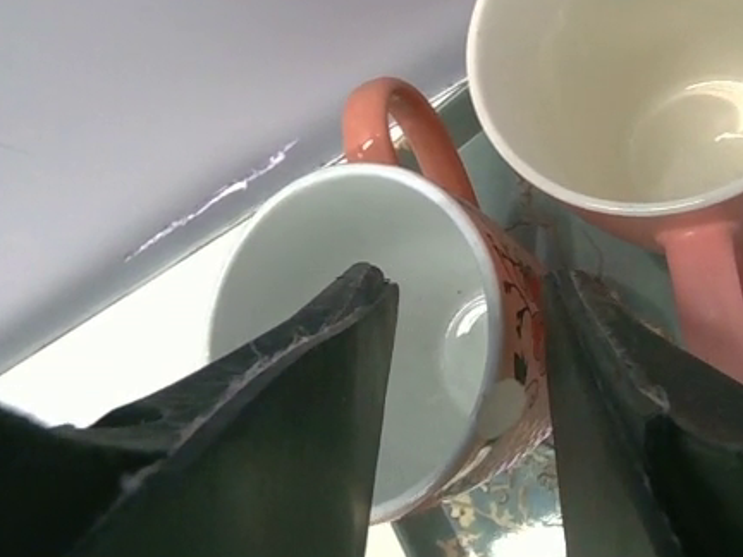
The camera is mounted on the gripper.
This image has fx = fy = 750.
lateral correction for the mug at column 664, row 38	6 centimeters right
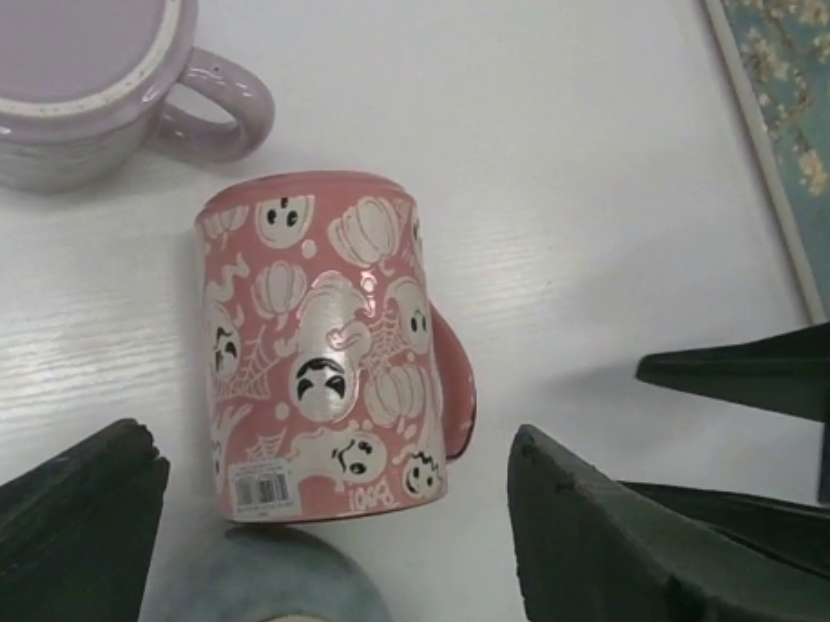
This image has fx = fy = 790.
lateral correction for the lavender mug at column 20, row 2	10 centimeters left
